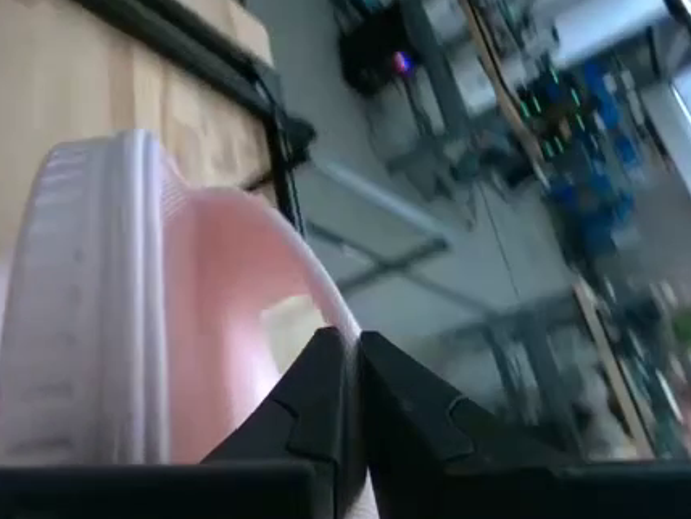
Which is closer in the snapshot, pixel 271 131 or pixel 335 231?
pixel 271 131

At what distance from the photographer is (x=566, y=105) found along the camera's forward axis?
10.906 feet

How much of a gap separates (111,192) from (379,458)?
73mm

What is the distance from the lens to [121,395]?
0.09m

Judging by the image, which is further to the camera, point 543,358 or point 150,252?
point 543,358

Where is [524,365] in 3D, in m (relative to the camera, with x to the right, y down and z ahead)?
(0.975, 0.578, 2.942)

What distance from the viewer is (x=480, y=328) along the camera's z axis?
3100mm

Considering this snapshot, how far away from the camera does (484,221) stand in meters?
4.64

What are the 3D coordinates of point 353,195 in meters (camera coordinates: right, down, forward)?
(0.038, -0.335, 2.781)

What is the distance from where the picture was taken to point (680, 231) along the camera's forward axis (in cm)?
460.1

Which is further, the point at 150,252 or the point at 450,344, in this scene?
the point at 450,344

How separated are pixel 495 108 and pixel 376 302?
5.221 ft

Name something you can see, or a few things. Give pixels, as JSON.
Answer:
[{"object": "strap", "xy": [276, 344]}]

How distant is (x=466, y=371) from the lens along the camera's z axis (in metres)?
3.15

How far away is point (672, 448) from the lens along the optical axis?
8.715 ft

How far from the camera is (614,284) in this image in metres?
4.76

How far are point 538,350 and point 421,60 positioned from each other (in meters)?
1.91

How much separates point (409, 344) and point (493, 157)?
1660 mm
